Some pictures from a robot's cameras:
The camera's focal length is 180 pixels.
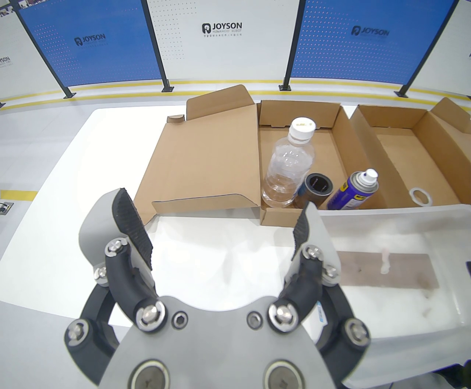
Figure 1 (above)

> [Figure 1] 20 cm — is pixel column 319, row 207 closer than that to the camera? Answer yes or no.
no
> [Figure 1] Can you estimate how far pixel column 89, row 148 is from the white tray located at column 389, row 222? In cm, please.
72.0
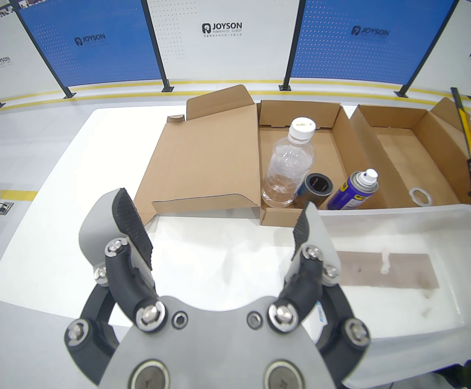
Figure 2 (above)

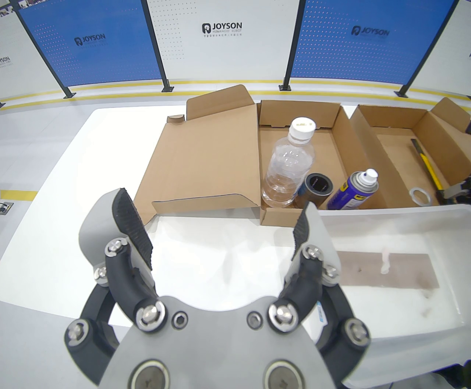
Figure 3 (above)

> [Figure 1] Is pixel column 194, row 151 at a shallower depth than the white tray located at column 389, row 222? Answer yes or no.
no
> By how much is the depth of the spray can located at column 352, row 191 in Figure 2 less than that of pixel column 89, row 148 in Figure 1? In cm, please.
20.8
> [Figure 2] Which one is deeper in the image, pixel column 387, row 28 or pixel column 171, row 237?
pixel column 387, row 28
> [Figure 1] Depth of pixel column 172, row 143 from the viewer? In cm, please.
46.8
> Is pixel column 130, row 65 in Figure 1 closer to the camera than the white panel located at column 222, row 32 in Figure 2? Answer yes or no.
no
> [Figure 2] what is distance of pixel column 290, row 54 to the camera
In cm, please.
181.6
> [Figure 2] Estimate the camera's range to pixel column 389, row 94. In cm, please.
198.9
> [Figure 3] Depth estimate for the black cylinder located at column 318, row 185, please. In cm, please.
32.2
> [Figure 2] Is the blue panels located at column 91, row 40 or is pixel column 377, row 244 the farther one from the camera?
blue panels located at column 91, row 40
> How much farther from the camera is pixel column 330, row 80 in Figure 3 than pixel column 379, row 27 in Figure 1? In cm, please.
51.4
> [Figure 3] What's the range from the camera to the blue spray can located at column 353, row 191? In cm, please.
28.3
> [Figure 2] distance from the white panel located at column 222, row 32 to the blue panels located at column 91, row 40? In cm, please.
149.1
